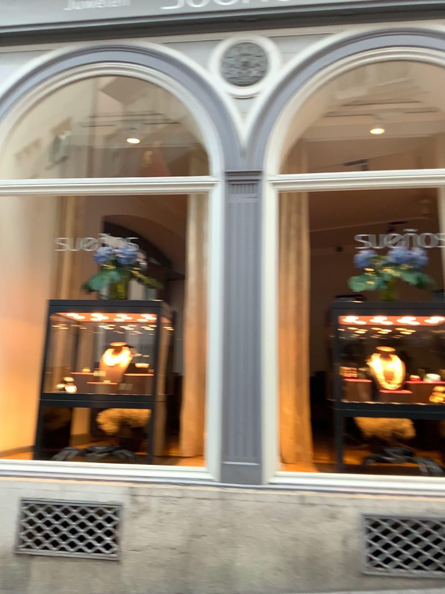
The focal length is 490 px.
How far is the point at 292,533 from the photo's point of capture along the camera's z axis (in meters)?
2.95

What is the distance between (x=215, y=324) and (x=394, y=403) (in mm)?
1403

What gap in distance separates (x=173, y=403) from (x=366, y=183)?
7.79 ft

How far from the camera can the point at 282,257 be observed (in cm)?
338

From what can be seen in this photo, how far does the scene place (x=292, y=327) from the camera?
10.8 ft

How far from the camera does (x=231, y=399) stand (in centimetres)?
324

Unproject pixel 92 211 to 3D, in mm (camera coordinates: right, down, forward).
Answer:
(-1219, -750, 4641)

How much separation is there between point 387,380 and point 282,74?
2.37m

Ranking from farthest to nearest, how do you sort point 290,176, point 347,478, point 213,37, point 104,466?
point 213,37, point 290,176, point 104,466, point 347,478

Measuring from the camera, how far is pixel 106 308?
3.81 metres

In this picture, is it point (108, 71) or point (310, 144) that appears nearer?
point (108, 71)

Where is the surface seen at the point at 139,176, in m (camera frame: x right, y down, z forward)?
(-0.78, -1.08, 4.66)

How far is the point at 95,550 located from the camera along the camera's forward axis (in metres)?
3.05

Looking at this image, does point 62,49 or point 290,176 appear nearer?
point 290,176

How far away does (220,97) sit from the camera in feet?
11.9

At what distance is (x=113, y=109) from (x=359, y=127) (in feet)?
6.97

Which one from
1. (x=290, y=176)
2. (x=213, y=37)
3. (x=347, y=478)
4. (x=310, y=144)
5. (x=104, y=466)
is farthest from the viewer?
(x=310, y=144)

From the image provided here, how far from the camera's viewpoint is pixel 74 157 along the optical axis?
4.45 meters

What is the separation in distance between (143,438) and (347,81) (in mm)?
3304

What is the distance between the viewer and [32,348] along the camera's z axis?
14.5 ft

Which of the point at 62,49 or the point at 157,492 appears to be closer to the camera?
the point at 157,492

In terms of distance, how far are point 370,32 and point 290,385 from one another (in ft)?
8.58

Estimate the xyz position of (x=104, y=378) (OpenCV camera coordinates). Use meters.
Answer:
(-0.93, 0.69, 3.87)
